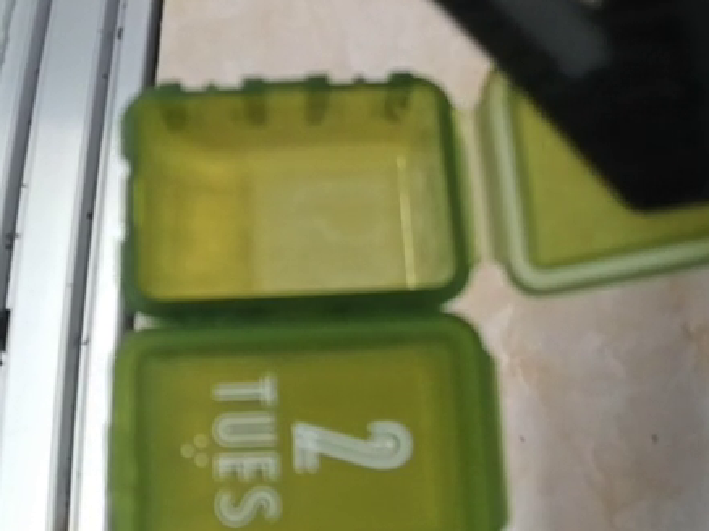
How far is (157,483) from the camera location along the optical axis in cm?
7.9

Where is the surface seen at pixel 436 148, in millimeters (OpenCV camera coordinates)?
(9, -13, 91)

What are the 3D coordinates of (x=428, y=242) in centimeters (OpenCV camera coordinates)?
(0.8, -0.3, 9.1)

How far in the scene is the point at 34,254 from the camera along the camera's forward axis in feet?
0.883

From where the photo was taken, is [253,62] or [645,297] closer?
[645,297]

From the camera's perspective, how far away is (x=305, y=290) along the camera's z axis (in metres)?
0.086

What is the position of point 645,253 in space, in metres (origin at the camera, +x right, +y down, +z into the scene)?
(0.031, -0.001, 0.085)

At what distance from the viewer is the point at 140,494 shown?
79mm

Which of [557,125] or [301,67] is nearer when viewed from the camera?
[557,125]

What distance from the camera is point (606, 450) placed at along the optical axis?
23.7 centimetres

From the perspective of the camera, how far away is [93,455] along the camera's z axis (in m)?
0.247

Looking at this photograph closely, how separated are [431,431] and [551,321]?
177 mm

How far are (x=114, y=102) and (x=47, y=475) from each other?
0.132 meters

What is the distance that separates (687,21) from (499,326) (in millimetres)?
192

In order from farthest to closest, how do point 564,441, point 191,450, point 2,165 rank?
point 2,165
point 564,441
point 191,450

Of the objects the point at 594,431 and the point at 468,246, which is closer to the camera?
the point at 468,246

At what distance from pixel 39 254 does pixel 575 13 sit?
0.230m

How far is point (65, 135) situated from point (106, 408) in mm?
100

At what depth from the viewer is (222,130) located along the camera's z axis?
0.317 ft

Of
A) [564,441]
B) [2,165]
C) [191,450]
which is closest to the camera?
[191,450]

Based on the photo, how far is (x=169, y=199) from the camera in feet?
0.308

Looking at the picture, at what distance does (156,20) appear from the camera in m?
0.297

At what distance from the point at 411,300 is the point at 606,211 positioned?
23 millimetres
